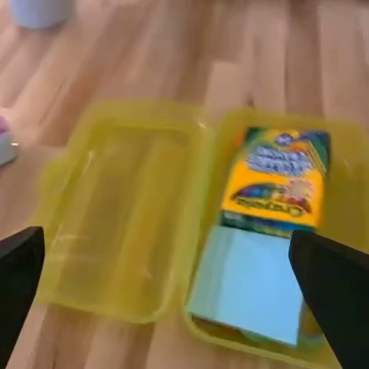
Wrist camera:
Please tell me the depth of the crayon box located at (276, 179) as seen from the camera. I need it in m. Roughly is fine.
0.29 m
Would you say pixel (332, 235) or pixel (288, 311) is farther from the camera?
Pixel (332, 235)
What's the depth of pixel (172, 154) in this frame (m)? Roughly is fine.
0.35 m
